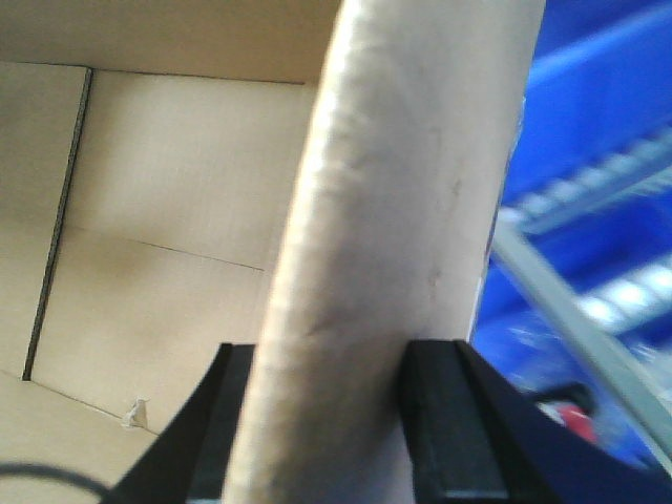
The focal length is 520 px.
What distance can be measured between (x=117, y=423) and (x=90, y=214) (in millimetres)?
157

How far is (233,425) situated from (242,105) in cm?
31.3

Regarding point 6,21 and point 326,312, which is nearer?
point 326,312

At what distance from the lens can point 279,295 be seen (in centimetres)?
7.0

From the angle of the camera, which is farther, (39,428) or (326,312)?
(39,428)

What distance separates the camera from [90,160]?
40.8 centimetres

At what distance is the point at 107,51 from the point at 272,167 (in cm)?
14.0

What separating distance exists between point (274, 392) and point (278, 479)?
11 millimetres

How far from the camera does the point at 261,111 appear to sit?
36.0 cm

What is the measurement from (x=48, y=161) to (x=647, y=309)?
54.2 cm

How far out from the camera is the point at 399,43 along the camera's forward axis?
0.260 feet

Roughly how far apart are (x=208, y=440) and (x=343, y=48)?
0.195 feet

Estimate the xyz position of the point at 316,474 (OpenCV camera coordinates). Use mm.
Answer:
(-3, 34, 76)

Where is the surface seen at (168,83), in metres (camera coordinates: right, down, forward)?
(-0.123, -0.113, 0.386)

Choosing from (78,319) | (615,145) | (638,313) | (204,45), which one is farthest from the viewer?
(615,145)

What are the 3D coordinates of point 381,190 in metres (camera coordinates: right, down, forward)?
(0.007, -0.007, 0.079)

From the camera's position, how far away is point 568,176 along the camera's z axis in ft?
2.099

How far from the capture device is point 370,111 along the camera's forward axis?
7.5 centimetres

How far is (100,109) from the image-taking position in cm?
40.6

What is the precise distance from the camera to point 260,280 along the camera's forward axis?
35.1 centimetres

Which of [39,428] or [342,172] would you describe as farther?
[39,428]

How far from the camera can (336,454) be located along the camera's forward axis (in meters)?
0.080

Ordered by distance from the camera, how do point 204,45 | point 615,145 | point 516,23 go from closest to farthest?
point 516,23 < point 204,45 < point 615,145
